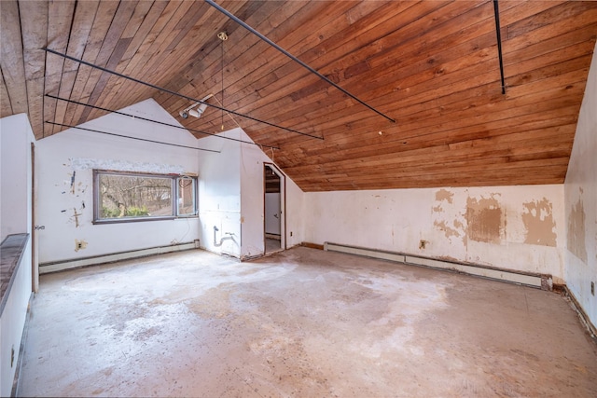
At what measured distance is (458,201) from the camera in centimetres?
436

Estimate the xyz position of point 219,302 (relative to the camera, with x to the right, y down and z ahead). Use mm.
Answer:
(-995, 1307, 3141)

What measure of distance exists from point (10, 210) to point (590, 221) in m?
6.09

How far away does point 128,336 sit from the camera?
94.0 inches

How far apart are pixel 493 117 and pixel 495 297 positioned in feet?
7.49

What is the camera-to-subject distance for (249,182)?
5289 mm

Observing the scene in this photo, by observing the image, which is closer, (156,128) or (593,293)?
(593,293)

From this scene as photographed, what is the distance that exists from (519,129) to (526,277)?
2255 mm

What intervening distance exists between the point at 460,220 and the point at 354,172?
2032mm

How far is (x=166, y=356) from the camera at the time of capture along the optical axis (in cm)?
209

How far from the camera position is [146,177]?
5.51 metres

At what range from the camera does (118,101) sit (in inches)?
163

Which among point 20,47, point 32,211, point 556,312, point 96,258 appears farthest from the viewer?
point 96,258

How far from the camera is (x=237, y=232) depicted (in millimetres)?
5188

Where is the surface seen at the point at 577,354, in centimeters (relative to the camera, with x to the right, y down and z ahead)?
(234, 130, 208)

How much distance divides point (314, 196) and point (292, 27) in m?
4.25

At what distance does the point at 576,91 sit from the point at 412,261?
3331 millimetres

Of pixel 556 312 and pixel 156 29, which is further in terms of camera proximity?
pixel 556 312

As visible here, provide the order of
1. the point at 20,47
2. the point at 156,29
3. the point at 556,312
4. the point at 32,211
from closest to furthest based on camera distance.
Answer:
the point at 20,47 → the point at 156,29 → the point at 556,312 → the point at 32,211

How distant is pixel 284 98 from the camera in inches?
146

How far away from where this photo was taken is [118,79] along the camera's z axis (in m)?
2.99

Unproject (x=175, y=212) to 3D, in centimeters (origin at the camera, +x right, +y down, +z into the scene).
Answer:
(-293, 31, 594)

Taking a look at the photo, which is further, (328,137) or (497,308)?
(328,137)
